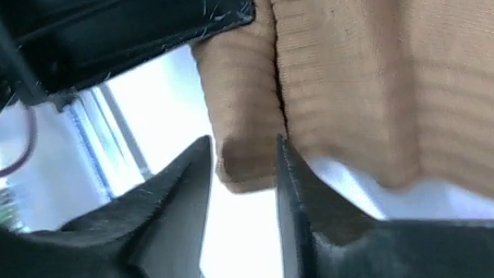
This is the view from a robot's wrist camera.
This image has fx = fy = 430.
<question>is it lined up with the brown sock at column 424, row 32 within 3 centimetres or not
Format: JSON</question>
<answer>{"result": false}</answer>
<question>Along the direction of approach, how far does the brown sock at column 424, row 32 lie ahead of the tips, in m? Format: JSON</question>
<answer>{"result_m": 0.013}</answer>
